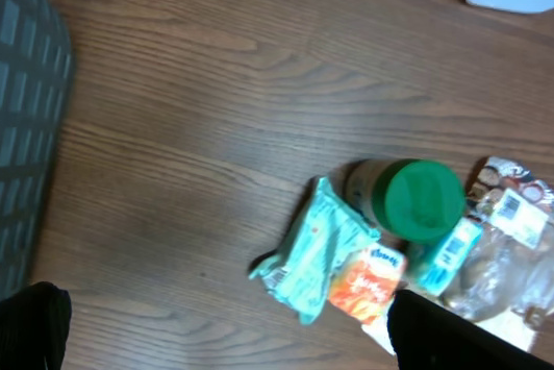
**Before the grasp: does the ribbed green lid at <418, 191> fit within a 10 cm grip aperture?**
yes

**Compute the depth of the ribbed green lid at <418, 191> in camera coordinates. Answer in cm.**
Somewhere near 26.1 cm.

